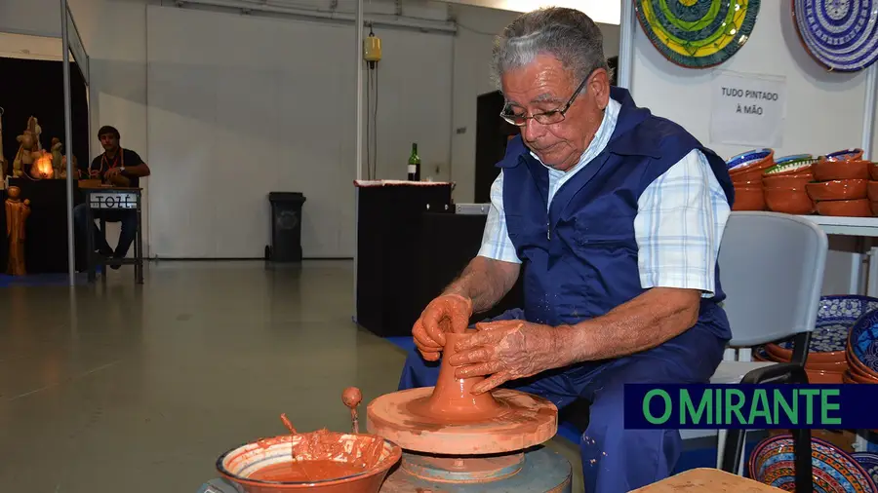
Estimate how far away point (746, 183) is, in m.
2.244
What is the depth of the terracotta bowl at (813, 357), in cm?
221.0
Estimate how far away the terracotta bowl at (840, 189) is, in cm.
207.2
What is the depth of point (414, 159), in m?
5.250
